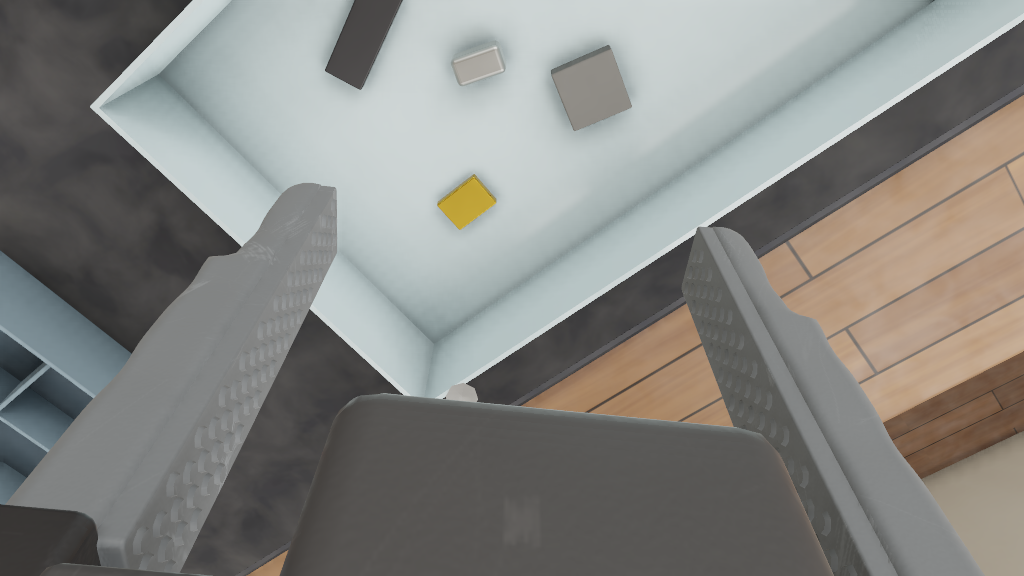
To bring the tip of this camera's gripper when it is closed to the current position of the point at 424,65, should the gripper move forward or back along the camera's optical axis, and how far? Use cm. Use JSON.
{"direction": "forward", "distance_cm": 24.0}

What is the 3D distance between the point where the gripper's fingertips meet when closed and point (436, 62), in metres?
0.268

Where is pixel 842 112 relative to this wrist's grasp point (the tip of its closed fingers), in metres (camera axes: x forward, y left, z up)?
(0.200, -0.166, 0.077)

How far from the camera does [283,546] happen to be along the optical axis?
1.996 feet

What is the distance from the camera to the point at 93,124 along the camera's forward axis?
0.430m

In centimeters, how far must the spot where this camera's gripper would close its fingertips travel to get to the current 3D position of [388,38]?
27.3

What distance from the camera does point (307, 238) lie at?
0.460 feet

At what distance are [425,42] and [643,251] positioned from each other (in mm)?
166

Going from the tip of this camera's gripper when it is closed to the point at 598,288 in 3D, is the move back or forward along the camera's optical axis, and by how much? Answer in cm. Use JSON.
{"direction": "forward", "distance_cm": 23.6}

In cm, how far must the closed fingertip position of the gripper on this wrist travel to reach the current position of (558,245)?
29.7

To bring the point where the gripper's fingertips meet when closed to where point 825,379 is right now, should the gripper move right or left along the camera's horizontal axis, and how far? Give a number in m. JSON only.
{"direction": "right", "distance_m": 0.049}

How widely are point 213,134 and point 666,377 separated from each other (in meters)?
0.341

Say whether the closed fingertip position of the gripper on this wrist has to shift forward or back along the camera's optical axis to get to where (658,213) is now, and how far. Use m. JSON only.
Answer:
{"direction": "forward", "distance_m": 0.253}

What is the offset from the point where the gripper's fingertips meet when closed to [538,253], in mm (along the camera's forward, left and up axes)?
(298, -16, 11)

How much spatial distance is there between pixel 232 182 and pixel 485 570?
16.21 inches

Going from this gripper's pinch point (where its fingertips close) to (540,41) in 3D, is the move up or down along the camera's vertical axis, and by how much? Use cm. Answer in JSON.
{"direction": "up", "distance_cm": 12.4}

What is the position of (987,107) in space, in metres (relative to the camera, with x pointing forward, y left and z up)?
(0.419, -0.273, 0.104)

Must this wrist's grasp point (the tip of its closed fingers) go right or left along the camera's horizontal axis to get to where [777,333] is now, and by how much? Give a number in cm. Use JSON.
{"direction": "right", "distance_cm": 4.5}

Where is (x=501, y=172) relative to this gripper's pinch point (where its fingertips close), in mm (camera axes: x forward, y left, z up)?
(271, 7, 58)

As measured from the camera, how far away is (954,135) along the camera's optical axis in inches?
16.85
